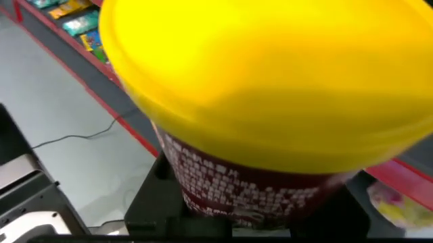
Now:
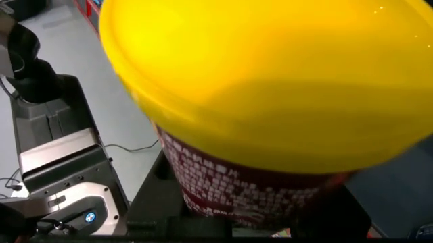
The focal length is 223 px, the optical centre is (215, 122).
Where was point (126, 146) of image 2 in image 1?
[82, 133]
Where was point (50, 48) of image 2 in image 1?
out of view
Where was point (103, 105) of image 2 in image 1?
[52, 102]
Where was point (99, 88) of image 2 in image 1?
[45, 88]
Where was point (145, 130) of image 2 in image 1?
[99, 117]
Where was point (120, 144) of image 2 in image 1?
[76, 133]
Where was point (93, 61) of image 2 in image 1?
[34, 64]
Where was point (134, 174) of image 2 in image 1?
[94, 156]
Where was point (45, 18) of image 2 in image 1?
out of view
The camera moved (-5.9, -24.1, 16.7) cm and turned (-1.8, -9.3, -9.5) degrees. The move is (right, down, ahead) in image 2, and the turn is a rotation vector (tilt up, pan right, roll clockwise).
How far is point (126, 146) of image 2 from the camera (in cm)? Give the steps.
Same point in image 1: (82, 133)
Lens distortion: small
With the camera's turn undone = (82, 133) rotated by (1.8, 9.3, 9.5) degrees = (127, 108)
Disparity in y = 108 - 146 = -38 px
Pixels from centre = 108 - 122 = -14 px
Depth = (focal length * move down - pixels from centre * move ahead) / disparity = (223 * (-24.1) - (-14) * 16.7) / (-38) = (-5374.3 - (-233.8)) / (-38) = -5140.5 / (-38) = 135.3 cm
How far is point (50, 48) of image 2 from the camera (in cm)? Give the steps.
Same point in image 1: out of view, so can't triangulate
Estimated depth ≈ 193.7 cm
